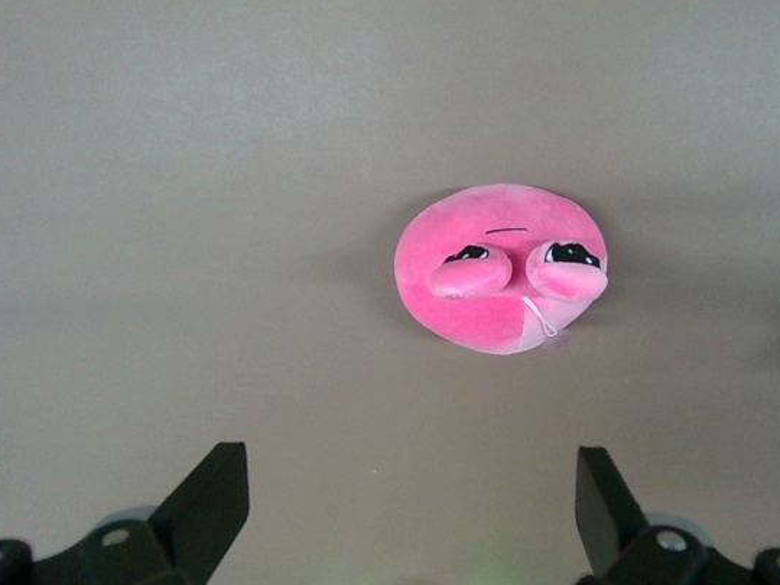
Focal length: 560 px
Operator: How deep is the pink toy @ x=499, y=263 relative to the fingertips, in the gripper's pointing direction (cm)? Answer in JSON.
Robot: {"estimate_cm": 24.1}
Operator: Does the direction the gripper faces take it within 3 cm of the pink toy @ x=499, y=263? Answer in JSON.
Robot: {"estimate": false}
